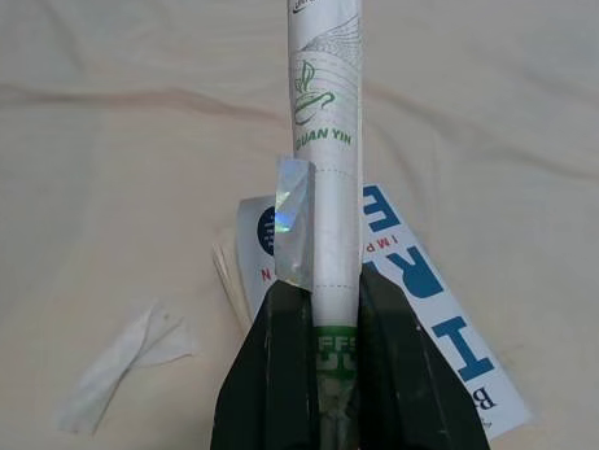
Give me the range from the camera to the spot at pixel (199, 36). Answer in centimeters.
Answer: 54.9 centimeters
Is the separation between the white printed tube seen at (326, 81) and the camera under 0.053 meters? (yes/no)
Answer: no
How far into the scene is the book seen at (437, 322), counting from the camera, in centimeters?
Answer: 36.1 centimeters
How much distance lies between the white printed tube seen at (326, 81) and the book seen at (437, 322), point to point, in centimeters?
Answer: 28.5 centimeters
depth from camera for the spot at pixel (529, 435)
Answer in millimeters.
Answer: 331 millimeters
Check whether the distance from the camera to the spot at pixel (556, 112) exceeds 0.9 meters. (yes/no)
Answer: no
